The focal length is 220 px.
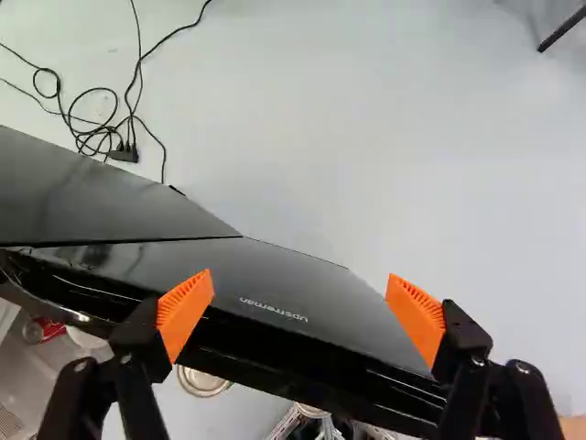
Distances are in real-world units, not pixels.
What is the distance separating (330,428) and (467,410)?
76.5cm

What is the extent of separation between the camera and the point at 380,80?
0.985 m

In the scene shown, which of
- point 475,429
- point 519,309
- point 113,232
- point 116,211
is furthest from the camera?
point 519,309

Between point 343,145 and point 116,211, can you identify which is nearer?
point 116,211

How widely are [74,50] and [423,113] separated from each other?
1690 mm

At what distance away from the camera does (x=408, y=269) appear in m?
0.940

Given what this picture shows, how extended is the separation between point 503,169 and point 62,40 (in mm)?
2190

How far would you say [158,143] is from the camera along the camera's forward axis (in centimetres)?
98.8

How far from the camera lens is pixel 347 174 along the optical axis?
3.176 ft

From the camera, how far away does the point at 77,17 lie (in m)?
1.015

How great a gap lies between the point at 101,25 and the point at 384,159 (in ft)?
4.937

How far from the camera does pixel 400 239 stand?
0.949 metres

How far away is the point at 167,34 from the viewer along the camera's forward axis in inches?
39.53

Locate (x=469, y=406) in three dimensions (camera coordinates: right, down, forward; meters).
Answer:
(0.065, 0.069, 0.083)

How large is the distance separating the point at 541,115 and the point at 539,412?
149.1cm

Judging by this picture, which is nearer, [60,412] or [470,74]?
[60,412]

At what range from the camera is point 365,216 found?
3.138ft

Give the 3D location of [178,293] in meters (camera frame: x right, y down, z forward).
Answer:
(-0.082, 0.043, 0.145)

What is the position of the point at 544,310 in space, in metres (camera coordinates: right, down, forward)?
(1.072, 0.360, 0.932)

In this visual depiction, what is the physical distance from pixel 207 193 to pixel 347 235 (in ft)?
2.116

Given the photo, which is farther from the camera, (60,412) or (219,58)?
(219,58)

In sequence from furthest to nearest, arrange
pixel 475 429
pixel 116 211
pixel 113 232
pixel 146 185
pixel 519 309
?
pixel 519 309, pixel 146 185, pixel 116 211, pixel 113 232, pixel 475 429

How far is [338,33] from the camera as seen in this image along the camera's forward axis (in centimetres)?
99.2
